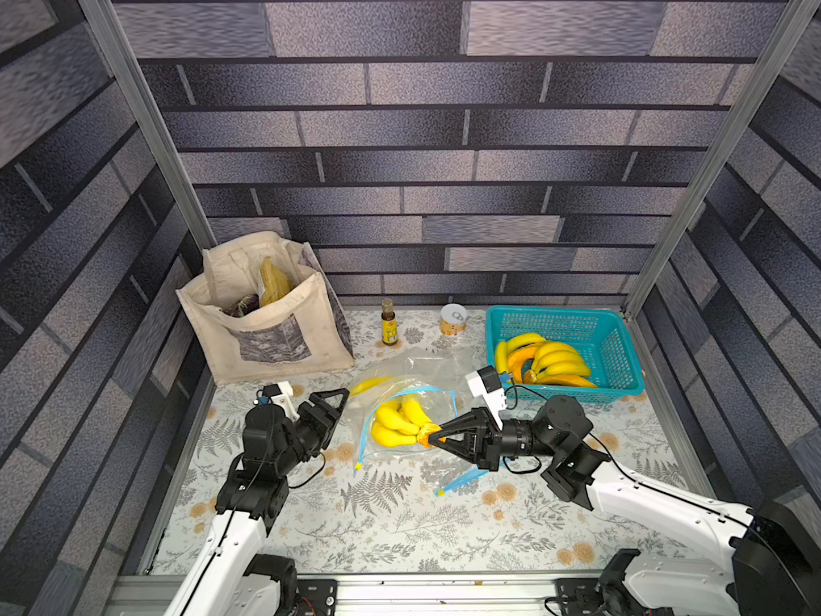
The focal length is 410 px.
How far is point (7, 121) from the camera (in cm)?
55.2
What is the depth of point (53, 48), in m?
0.629
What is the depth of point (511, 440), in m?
0.625
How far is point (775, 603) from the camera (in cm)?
41.0
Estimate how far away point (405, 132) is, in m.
0.887
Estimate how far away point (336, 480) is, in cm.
90.5
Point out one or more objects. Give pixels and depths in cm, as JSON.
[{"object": "beige canvas tote bag", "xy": [262, 306], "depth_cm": 85.1}, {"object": "small yellow tin can", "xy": [452, 315], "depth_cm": 113.7}, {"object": "small brown sauce bottle", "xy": [389, 318], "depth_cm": 107.5}, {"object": "yellow item in tote", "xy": [277, 283], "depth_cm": 96.9}]
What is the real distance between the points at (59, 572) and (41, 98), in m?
0.720
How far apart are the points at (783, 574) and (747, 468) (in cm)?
51.8
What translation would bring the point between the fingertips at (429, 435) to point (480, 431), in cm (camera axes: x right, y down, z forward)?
7.6, -1.3, -2.6
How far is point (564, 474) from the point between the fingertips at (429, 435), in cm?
20.6
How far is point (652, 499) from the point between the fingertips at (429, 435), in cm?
30.7
